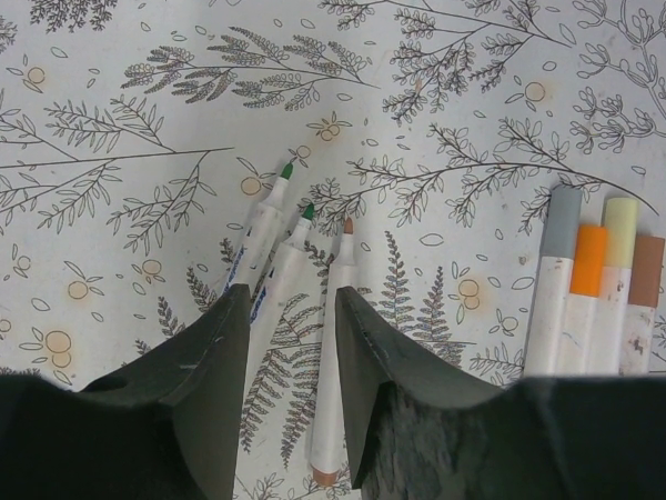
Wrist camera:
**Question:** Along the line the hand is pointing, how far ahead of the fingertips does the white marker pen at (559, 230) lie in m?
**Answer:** 0.054 m.

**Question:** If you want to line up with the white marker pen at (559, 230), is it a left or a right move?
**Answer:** Right.

